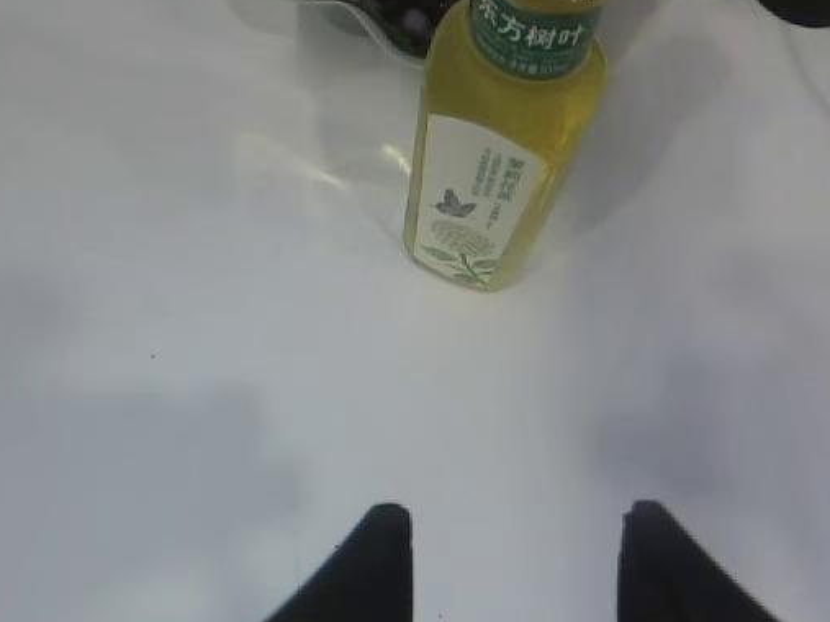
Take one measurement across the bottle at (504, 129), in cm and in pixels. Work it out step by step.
Physical size ≈ 5.8 cm
Opposite edges: (417, 116), (579, 141)
Size in the image = √((579 - 417)² + (141 - 116)²) = 164 px
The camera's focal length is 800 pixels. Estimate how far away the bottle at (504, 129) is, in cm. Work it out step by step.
Distance = focal length · physical size / size in the image = 800 · 5.8 / 164 = 28.3 cm
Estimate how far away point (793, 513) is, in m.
0.382
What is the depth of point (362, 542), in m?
0.103
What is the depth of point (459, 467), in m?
0.360
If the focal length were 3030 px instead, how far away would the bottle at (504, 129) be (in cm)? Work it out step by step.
Distance = focal length · physical size / size in the image = 3030 · 5.8 / 164 = 107.2 cm
